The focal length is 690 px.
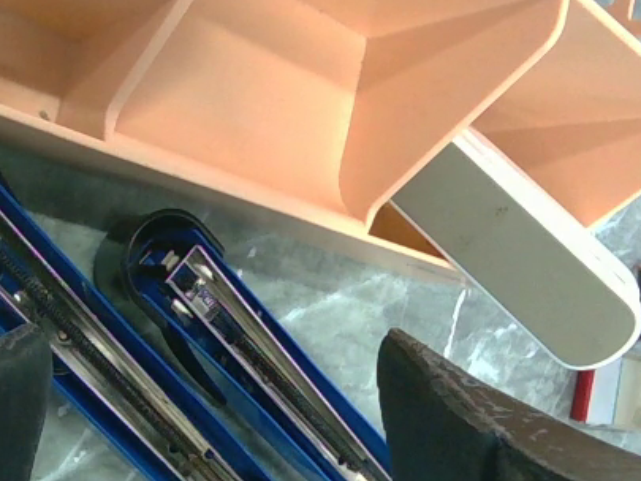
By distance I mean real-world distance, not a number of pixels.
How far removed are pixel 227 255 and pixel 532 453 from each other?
13.9cm

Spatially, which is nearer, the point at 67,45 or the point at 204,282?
the point at 67,45

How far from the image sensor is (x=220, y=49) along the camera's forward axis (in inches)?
6.88

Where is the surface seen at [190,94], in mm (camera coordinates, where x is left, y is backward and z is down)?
(33, -169, -36)

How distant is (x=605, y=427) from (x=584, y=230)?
0.189 metres

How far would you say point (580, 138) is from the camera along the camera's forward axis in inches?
9.47

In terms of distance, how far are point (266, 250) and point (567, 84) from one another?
104mm

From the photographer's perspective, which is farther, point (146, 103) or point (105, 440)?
point (105, 440)

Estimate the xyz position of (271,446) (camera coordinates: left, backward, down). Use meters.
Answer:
(0.016, -0.223, 0.068)

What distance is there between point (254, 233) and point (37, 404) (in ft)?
0.323

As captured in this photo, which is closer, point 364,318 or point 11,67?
point 11,67

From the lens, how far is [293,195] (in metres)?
0.190

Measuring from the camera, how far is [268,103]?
0.609 ft

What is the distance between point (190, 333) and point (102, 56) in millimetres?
76

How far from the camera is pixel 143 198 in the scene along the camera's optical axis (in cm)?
18.9

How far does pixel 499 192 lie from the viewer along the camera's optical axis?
20.2 cm

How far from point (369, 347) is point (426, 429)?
14.3cm

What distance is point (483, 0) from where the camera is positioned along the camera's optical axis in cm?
17.2

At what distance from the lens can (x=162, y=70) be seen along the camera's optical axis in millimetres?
163

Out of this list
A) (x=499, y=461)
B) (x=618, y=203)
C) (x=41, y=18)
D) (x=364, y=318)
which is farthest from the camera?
(x=364, y=318)

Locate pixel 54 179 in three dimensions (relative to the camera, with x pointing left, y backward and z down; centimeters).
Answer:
(6.9, -17.2, -1.6)

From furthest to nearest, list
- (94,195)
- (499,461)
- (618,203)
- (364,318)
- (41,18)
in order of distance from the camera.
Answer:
(364,318)
(618,203)
(94,195)
(41,18)
(499,461)

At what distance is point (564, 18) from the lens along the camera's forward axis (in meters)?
0.162
